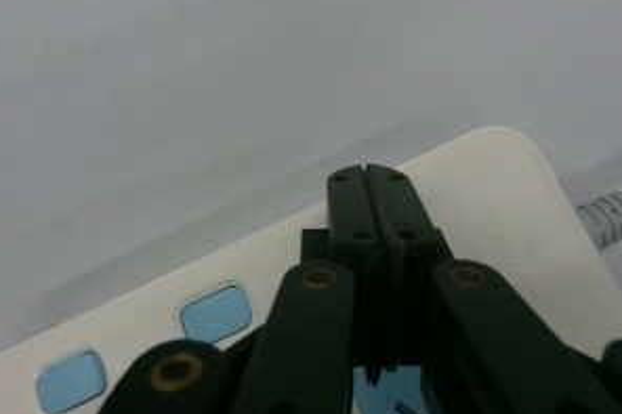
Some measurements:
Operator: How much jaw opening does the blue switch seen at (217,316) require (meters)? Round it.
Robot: 0.01 m
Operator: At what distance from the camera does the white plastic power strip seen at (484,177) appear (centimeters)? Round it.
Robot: 11 cm
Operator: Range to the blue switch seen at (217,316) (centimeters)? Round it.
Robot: 12 cm
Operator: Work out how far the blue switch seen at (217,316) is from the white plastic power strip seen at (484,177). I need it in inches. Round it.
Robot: 3 in
